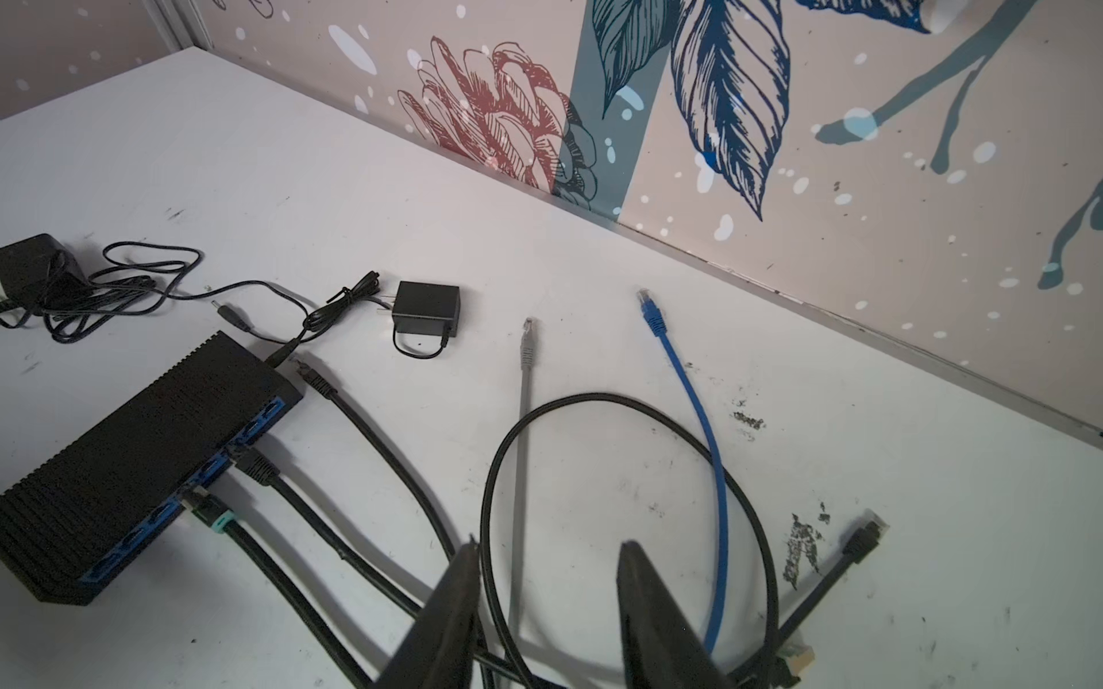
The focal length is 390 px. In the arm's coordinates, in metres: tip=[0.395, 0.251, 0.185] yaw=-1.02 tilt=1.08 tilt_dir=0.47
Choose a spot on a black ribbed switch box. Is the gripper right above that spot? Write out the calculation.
Black ribbed switch box: at (89, 508)
Spot straight below the gripper: (502, 601)
Error right in the image ≈ -0.228 m
Error up in the image ≈ 0.040 m
Image right, in the arm's axes = (cos(yaw), sin(yaw)) = (cos(-1.02), sin(-1.02)) = (0.523, -0.852)
Image up, in the arm's axes = (-sin(yaw), cos(yaw)) = (0.852, 0.523)
Move = error right * image right + error up * image up = -0.228 * (0.523, -0.852) + 0.040 * (0.852, 0.523) = (-0.085, 0.215) m
Target = tip + move = (0.395, 0.251) + (-0.085, 0.215) = (0.310, 0.466) m
Distance to move = sqrt((-0.085)^2 + 0.215^2) = 0.231 m
Lined up (within 0.02 m)? 0.231 >= 0.02, so no
